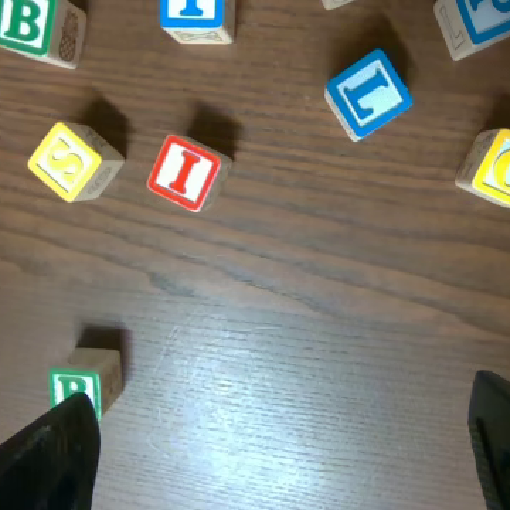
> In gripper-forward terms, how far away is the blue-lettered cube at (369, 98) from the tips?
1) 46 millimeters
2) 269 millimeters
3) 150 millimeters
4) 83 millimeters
3
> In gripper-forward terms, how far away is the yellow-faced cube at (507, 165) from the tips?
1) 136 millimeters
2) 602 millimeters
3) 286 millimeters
1
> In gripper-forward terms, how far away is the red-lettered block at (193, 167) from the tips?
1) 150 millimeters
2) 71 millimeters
1
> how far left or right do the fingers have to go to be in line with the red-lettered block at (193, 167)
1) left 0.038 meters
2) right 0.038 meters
1
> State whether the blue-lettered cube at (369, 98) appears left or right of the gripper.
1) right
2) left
1
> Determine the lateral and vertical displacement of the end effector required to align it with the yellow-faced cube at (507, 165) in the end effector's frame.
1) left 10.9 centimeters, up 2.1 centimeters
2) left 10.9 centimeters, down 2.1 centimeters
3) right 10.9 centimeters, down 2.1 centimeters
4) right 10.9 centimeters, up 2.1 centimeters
4
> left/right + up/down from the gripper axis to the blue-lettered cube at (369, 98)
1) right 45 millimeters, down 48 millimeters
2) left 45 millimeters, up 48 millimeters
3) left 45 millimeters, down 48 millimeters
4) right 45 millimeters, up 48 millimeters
4
